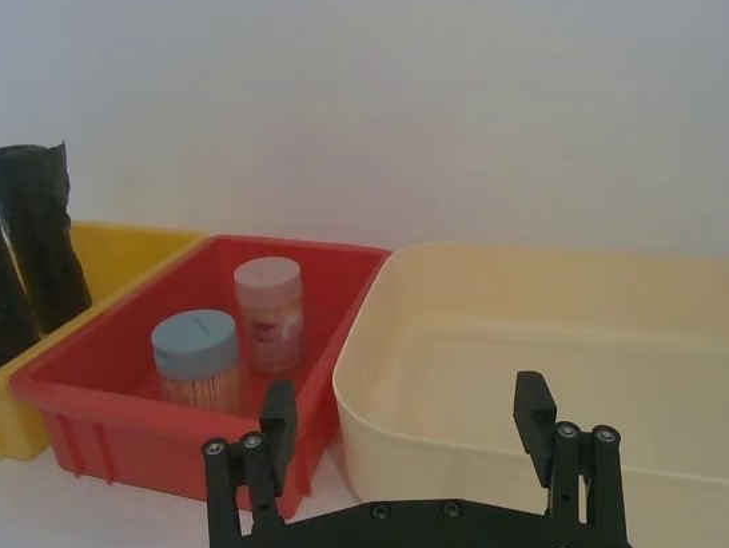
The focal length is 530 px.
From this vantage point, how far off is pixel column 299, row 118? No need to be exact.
0.51m

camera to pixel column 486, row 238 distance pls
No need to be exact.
0.52m

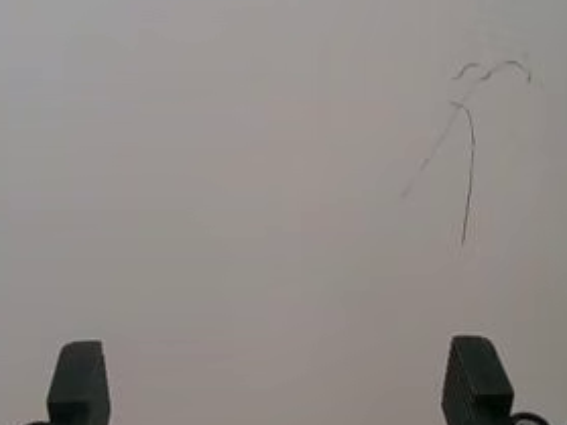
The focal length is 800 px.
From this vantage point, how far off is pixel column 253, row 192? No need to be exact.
0.49m

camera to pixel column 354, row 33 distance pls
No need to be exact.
0.53m

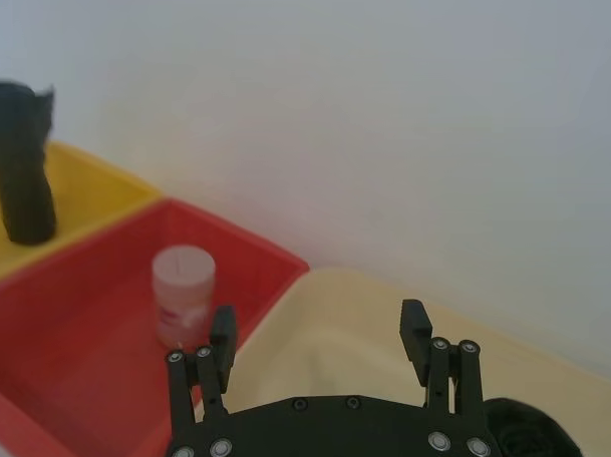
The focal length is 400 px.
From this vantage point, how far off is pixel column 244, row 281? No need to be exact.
0.40m

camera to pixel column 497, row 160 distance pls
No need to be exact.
0.33m

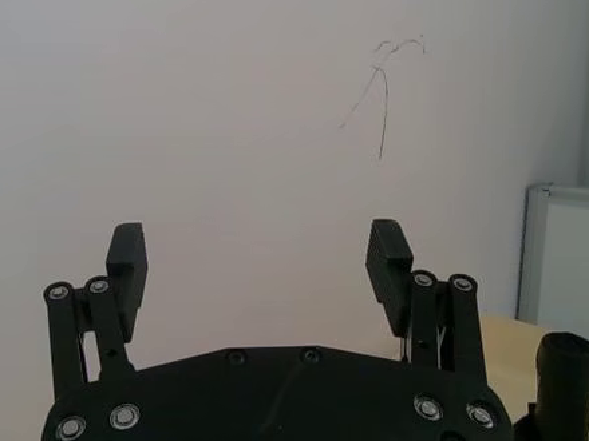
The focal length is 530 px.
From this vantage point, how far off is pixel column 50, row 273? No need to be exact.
0.37m

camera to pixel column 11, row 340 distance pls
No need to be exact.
0.36m

